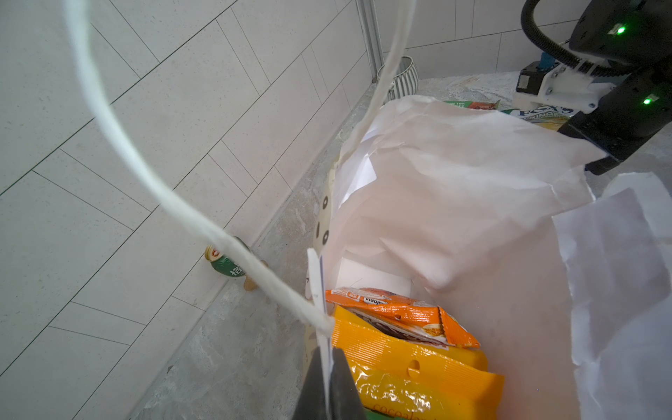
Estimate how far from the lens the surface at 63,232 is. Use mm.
326 mm.

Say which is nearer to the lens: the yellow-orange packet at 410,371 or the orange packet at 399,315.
The yellow-orange packet is the nearer one.

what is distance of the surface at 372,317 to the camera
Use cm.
The surface at 372,317 sits about 22.5 cm away.

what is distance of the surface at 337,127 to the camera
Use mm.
It's 692 mm away.

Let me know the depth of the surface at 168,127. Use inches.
Looks like 15.3 in.

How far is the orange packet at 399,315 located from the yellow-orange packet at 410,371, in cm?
approx 5.4 cm

